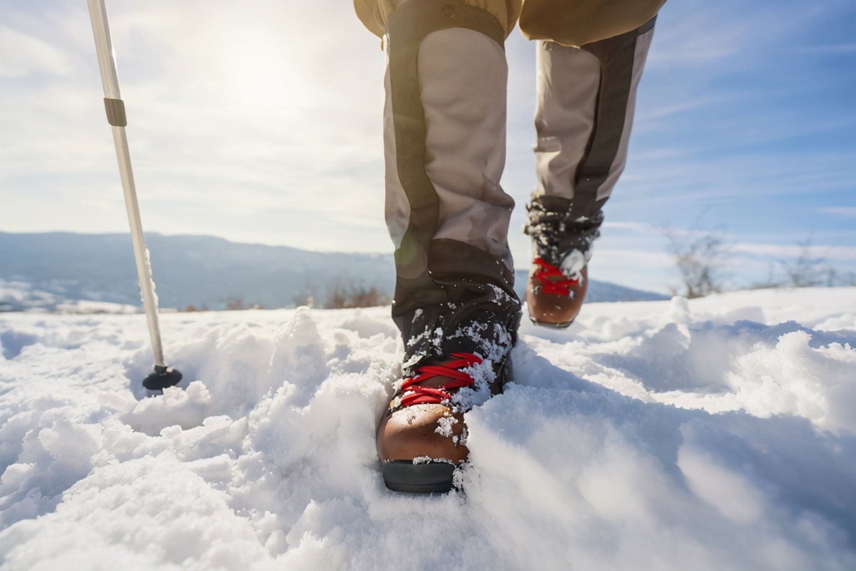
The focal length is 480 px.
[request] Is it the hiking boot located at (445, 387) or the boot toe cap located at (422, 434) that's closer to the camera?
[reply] The closer one is the boot toe cap.
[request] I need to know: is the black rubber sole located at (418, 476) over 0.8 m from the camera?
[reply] Nope.
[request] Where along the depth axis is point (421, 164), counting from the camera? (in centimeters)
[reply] 68.1 cm.
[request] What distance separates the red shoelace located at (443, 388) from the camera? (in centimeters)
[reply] Its depth is about 59.9 cm.
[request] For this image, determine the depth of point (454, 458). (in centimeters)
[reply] About 51.0 cm from the camera.
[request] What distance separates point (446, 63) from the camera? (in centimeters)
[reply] I'd estimate 63.7 cm.
